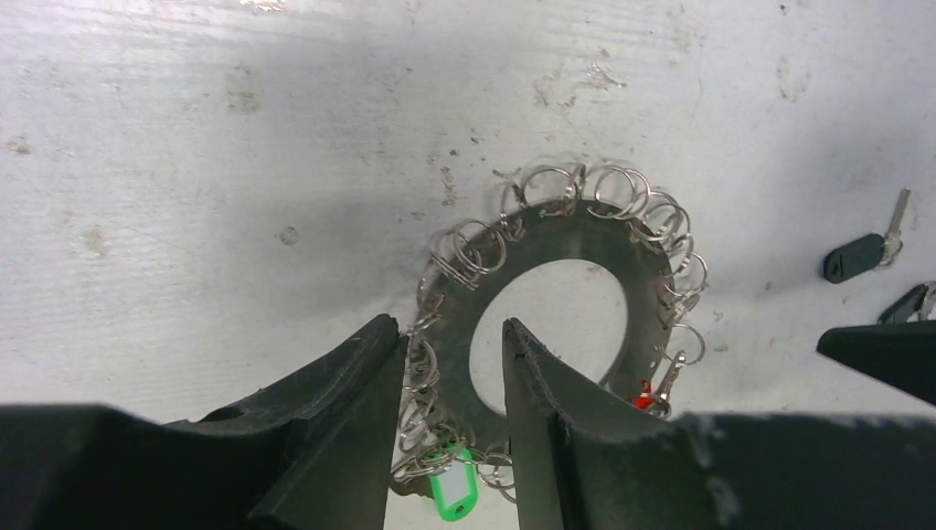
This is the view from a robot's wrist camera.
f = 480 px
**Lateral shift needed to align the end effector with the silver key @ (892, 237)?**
27.2 centimeters right

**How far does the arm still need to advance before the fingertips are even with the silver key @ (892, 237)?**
12.5 centimeters

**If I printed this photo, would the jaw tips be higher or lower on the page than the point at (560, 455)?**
higher

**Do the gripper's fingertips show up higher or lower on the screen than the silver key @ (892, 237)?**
lower

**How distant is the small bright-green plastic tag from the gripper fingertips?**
12.2 centimeters

